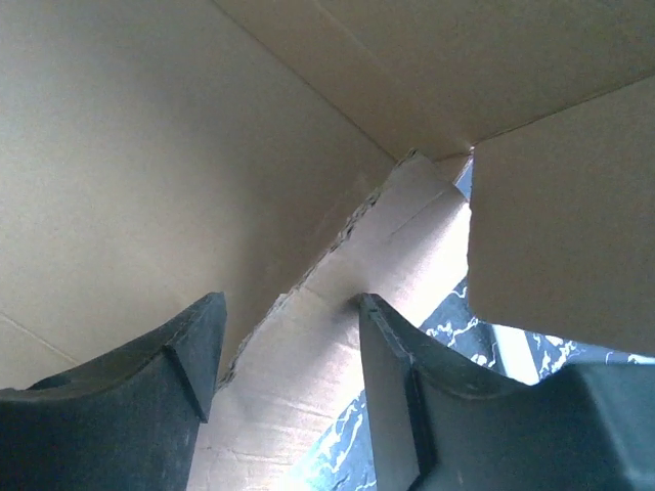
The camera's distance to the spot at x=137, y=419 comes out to 7.2 centimetres.
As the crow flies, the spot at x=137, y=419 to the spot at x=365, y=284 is 10.0 centimetres.
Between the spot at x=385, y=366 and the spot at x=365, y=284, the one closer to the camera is the spot at x=385, y=366.
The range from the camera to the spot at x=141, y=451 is 7.3 centimetres.
